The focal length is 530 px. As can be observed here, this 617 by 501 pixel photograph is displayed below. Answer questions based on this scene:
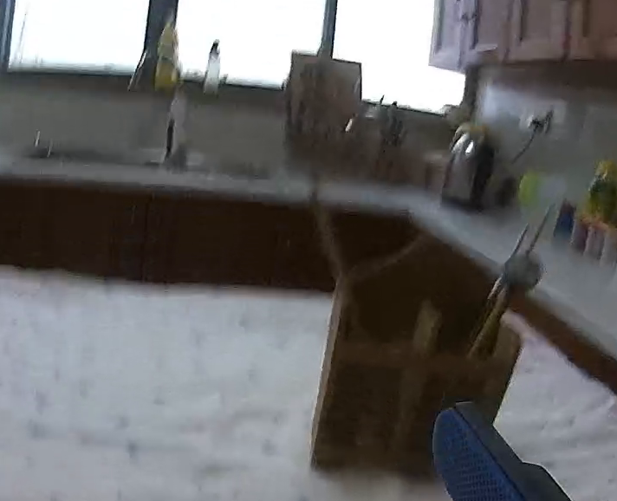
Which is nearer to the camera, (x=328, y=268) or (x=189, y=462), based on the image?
(x=189, y=462)

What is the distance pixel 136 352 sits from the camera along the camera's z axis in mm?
525

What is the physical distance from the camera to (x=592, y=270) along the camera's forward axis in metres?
1.05

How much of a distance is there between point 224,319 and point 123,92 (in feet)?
4.75

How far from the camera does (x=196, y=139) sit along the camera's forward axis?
1.90 meters

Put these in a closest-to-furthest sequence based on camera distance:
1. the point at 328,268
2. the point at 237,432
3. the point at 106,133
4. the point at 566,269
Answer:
the point at 237,432 → the point at 566,269 → the point at 328,268 → the point at 106,133

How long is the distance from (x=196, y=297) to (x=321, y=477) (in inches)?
14.05

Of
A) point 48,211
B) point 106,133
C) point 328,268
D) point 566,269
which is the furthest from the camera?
point 106,133

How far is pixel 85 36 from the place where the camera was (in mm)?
1855

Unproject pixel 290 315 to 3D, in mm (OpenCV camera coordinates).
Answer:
(-22, 83, 685)

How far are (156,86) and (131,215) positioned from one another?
668mm

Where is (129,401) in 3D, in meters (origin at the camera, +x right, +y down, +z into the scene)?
(-0.155, 0.135, 0.439)

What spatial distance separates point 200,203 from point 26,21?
1.22 metres

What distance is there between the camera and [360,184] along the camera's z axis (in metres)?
1.81

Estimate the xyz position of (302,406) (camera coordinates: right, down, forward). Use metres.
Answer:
(-0.003, 0.145, 0.485)

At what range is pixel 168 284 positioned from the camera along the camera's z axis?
1.42m

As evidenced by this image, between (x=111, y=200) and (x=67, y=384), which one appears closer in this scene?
(x=67, y=384)

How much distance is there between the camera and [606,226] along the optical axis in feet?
3.77

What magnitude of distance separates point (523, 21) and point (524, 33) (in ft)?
0.13

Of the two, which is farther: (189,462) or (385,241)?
(385,241)

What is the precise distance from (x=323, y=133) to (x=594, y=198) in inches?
36.02

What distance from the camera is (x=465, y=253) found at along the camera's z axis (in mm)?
1134

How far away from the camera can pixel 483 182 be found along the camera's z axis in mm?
1550
